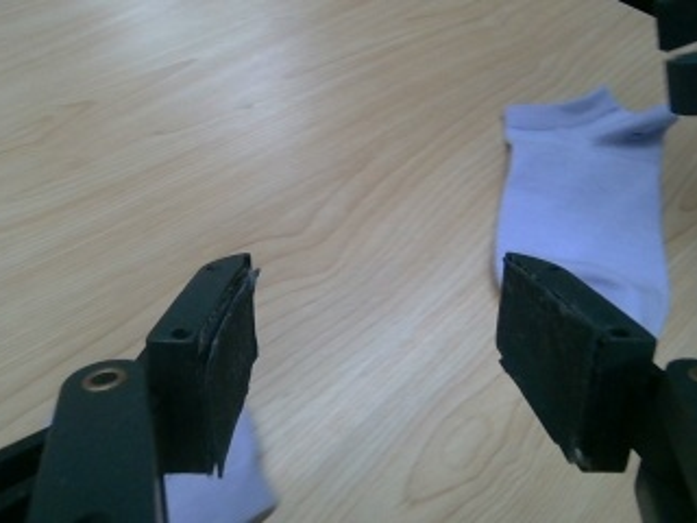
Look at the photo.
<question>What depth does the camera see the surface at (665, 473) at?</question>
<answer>The camera is 6.5 cm from the surface at (665, 473).</answer>
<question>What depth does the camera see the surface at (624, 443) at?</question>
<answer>The camera is 7.3 cm from the surface at (624, 443).</answer>
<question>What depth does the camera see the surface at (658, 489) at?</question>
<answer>The camera is 6.5 cm from the surface at (658, 489).</answer>
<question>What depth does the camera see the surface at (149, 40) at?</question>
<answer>The camera is 31.9 cm from the surface at (149, 40).</answer>
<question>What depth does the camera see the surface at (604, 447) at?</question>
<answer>The camera is 7.4 cm from the surface at (604, 447).</answer>
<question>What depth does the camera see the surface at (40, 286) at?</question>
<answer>The camera is 20.7 cm from the surface at (40, 286).</answer>
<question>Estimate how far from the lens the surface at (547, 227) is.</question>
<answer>Depth: 24.3 cm.</answer>
